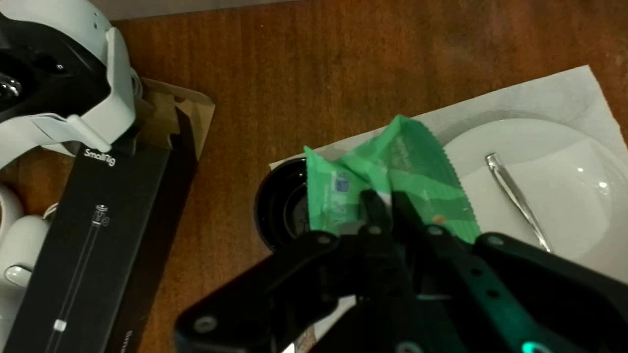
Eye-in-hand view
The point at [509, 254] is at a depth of 0.113 m.
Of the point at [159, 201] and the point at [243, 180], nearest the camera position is the point at [159, 201].
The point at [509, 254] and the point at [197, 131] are 0.342 m apart.
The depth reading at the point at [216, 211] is 0.377 m.
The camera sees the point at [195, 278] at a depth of 0.368 m.
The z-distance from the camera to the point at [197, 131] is 0.389 m.
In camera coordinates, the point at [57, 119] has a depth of 0.297 m.
